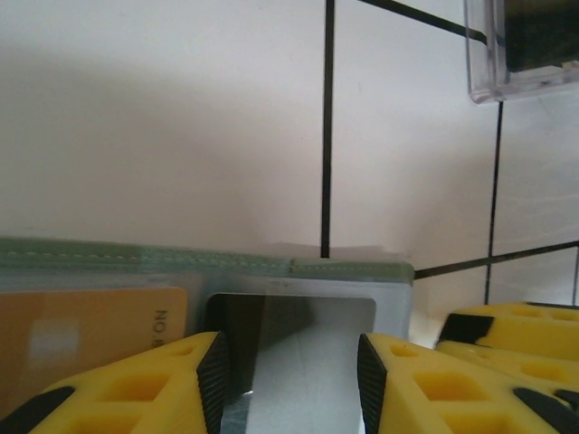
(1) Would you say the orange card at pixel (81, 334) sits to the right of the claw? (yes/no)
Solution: no
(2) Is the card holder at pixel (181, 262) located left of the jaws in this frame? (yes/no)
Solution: yes
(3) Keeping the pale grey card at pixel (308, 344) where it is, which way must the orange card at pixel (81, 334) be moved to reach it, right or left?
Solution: right
